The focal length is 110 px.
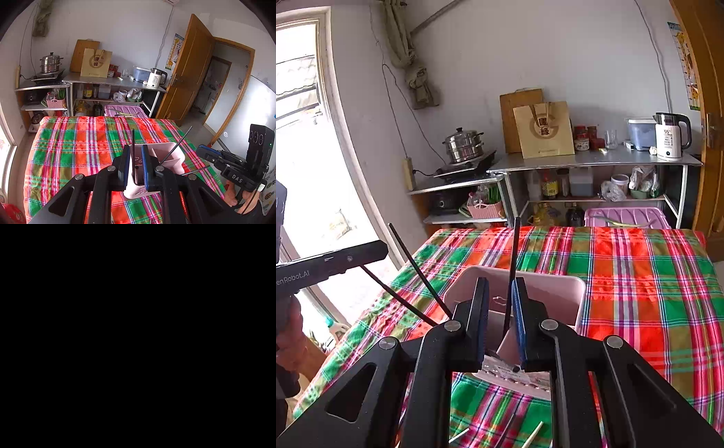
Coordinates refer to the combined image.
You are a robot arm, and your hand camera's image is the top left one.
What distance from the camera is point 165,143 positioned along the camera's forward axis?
0.928ft

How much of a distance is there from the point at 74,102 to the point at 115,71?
66.9 cm

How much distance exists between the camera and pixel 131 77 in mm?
1361

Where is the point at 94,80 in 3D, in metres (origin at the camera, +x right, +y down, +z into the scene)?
(-0.426, -0.405, 0.953)

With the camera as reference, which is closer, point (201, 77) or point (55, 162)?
point (55, 162)

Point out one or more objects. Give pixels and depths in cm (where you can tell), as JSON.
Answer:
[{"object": "pink holder", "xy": [174, 155], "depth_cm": 28.3}, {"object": "kettle", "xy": [156, 80], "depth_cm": 114.5}, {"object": "dark chopstick", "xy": [132, 143]}, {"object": "desk", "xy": [77, 148], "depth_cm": 33.3}]

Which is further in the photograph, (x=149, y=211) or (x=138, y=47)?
(x=138, y=47)

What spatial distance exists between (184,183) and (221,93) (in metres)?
3.040

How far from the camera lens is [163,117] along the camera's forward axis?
161.3 cm

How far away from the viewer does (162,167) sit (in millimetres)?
80

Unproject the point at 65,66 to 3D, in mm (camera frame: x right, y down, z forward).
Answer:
(-928, -707, 1003)

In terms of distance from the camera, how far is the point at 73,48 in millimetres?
917

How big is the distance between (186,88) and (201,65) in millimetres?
489

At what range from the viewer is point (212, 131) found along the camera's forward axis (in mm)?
2338

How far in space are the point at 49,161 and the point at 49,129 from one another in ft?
0.534

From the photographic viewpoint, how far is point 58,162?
0.256 m

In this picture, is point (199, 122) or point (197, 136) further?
point (199, 122)

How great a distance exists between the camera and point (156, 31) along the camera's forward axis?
1126 millimetres
